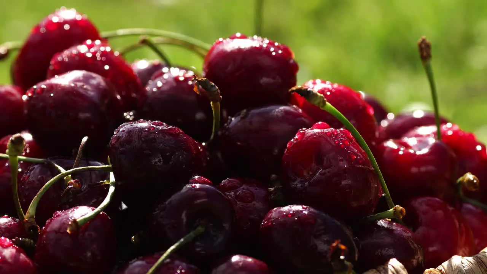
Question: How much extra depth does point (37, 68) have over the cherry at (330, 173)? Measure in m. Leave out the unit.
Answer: 0.062

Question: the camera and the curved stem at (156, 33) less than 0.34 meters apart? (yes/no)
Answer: yes

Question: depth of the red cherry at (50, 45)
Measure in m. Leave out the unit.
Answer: 0.256

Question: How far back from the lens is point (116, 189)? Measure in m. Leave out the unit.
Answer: 0.195

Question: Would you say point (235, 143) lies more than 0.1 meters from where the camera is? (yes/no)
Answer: yes

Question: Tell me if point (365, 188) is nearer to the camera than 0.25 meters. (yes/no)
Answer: yes

